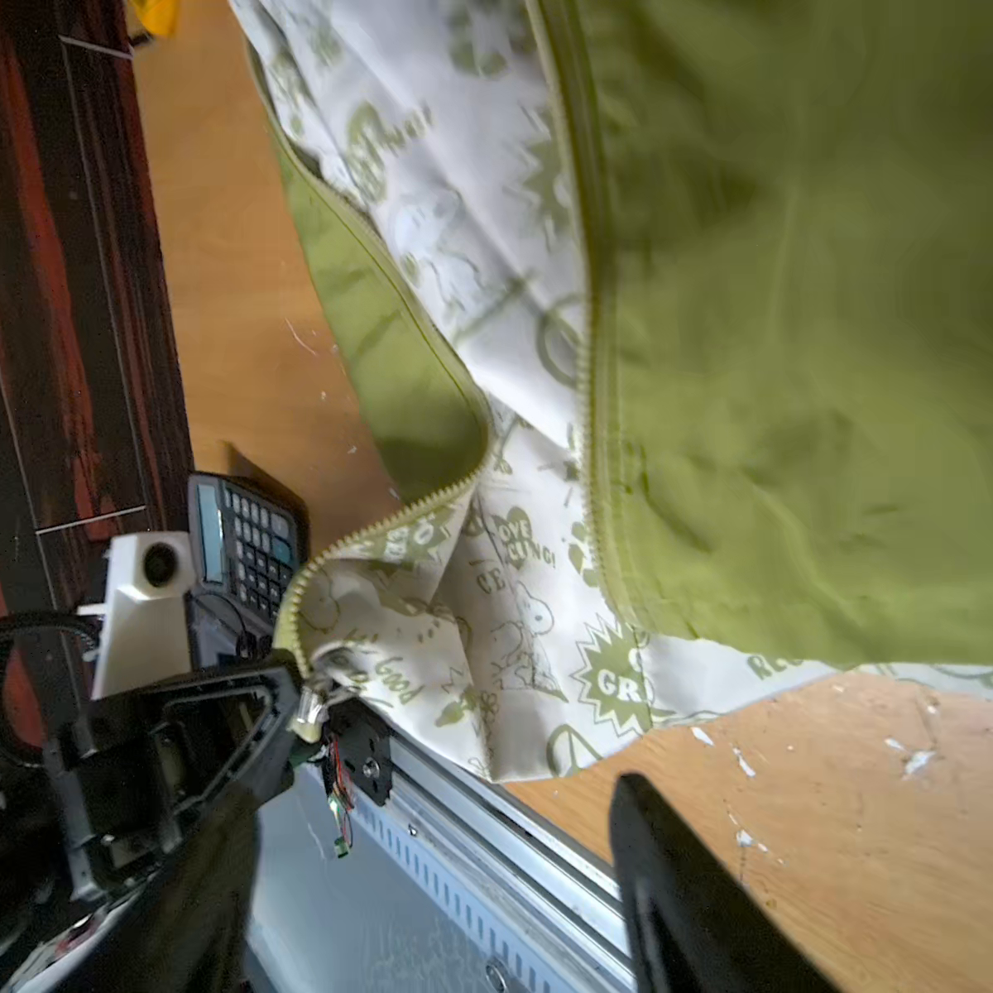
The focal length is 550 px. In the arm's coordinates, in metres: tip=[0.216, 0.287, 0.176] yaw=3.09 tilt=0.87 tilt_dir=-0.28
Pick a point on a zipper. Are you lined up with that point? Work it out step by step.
Zipper: pixel (288, 626)
Spot straight below the gripper: (734, 573)
Gap right in the image ≈ -0.135 m
Gap up in the image ≈ -0.042 m
Image right, in the arm's axes = (cos(yaw), sin(yaw)) = (cos(3.09), sin(3.09)) = (-0.999, 0.052)
Image up, in the arm's axes = (-sin(yaw), cos(yaw)) = (-0.052, -0.999)
Move = gap right × image right + gap up × image up = -0.135 × (-0.999, 0.052) + (-0.042) × (-0.052, -0.999) = (0.137, 0.035) m
Goal = tip + move = (0.216, 0.287) + (0.137, 0.035) = (0.353, 0.322) m
Length of the move = √(0.137² + 0.035²) = 0.141 m
Lined up (within 0.02 m)? 0.141 ≥ 0.02, so no
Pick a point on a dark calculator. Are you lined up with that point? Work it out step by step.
Dark calculator: pixel (249, 535)
Spot straight below the gripper: (734, 573)
Gap right in the image ≈ -0.394 m
Gap up in the image ≈ -0.104 m, after correcting for the viewing angle (in raw pixels, the point is above the landing spot)
Image right, in the arm's axes = (cos(yaw), sin(yaw)) = (cos(3.09), sin(3.09)) = (-0.999, 0.052)
Image up, in the arm's axes = (-sin(yaw), cos(yaw)) = (-0.052, -0.999)
Move = gap right × image right + gap up × image up = -0.394 × (-0.999, 0.052) + (-0.104) × (-0.052, -0.999) = (0.399, 0.083) m
Goal = tip + move = (0.216, 0.287) + (0.399, 0.083) = (0.615, 0.370) m
Length of the move = √(0.399² + 0.083²) = 0.408 m
Lined up (within 0.02 m)? 0.408 ≥ 0.02, so no
